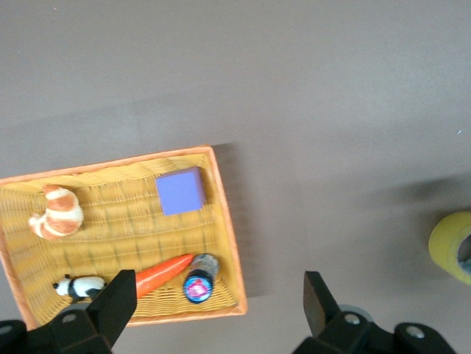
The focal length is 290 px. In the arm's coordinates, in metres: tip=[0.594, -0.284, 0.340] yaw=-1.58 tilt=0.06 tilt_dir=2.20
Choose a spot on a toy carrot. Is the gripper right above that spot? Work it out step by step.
Toy carrot: at (154, 276)
Where the gripper would land: (241, 191)
Error right in the picture ≈ -0.155 m
Error up in the picture ≈ -0.145 m
Picture right, in the arm's axes = (cos(yaw), sin(yaw)) = (cos(-1.58), sin(-1.58)) = (-0.009, -1.000)
Picture up, in the arm's axes = (-sin(yaw), cos(yaw)) = (1.000, -0.009)
Move = error right × picture right + error up × picture up = -0.155 × (-0.009, -1.000) + (-0.145) × (1.000, -0.009) = (-0.144, 0.156) m
Goal = tip + move = (0.594, -0.284) + (-0.144, 0.156) = (0.450, -0.128) m
Length of the move = √((-0.144)² + 0.156²) = 0.212 m
Lined up (within 0.02 m)? 0.212 ≥ 0.02, so no
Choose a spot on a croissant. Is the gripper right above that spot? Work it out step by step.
Croissant: at (62, 217)
Where the gripper would land: (241, 191)
Error right in the picture ≈ -0.299 m
Error up in the picture ≈ -0.032 m
Picture right, in the arm's axes = (cos(yaw), sin(yaw)) = (cos(-1.58), sin(-1.58)) = (-0.009, -1.000)
Picture up, in the arm's axes = (-sin(yaw), cos(yaw)) = (1.000, -0.009)
Move = error right × picture right + error up × picture up = -0.299 × (-0.009, -1.000) + (-0.032) × (1.000, -0.009) = (-0.029, 0.299) m
Goal = tip + move = (0.594, -0.284) + (-0.029, 0.299) = (0.565, 0.015) m
Length of the move = √((-0.029)² + 0.299²) = 0.300 m
Lined up (within 0.02 m)? 0.300 ≥ 0.02, so no
